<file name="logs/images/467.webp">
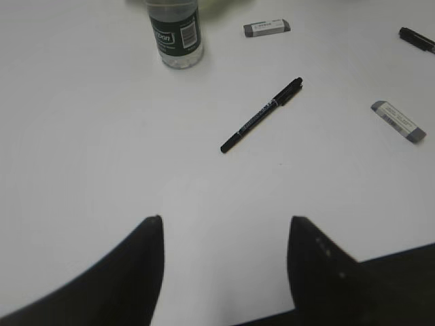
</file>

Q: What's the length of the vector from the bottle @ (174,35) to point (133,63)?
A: Best guess: 8.9 cm.
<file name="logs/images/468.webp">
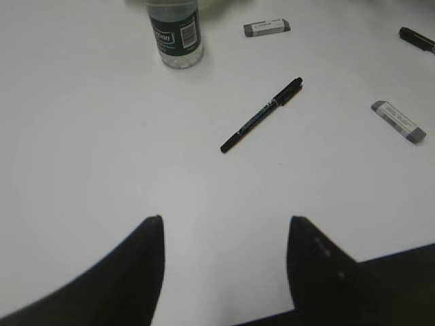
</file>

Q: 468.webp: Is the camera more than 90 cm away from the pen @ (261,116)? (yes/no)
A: No
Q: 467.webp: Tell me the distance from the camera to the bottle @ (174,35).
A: The camera is 38.6 cm from the bottle @ (174,35).
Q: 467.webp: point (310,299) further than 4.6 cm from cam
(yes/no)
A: Yes
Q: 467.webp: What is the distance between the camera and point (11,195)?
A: It's about 36.2 cm away.
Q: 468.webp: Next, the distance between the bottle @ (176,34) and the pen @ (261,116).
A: They're about 13.6 cm apart.
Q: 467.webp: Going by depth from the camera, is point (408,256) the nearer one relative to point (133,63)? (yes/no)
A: Yes
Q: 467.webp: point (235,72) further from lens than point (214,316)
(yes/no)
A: Yes
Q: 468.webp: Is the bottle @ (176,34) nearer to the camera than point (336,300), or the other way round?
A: Point (336,300) is closer.
